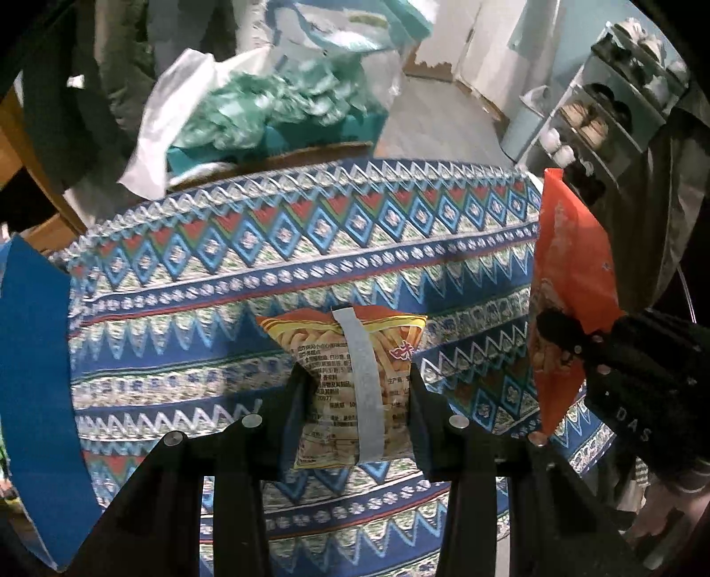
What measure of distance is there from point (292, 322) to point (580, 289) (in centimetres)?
14.4

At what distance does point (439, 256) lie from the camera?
0.267 metres

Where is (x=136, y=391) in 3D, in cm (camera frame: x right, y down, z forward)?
(-18.3, 7.8, 16.5)

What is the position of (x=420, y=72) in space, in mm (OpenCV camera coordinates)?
(400, -1347, 1167)

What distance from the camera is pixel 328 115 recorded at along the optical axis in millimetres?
299

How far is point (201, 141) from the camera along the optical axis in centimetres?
26.5

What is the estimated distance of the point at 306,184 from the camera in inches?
9.76

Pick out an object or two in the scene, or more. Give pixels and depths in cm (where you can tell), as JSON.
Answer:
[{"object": "yellow-orange snack bag", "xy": [355, 377], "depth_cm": 9.9}, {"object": "patterned tablecloth", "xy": [266, 266], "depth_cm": 23.5}, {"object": "blue box", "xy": [35, 355]}]

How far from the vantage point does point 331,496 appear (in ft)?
0.562

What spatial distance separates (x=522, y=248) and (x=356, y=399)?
0.937 ft

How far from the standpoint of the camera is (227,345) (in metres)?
0.206

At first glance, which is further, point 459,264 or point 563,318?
point 459,264

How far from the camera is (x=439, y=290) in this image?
0.839 ft

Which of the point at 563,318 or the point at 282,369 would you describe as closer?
the point at 563,318

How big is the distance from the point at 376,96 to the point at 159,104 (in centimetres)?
32.4

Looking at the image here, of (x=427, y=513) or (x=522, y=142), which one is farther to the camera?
(x=522, y=142)

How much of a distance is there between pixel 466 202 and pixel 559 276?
19.8cm

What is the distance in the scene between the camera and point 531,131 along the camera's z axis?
2.536 feet
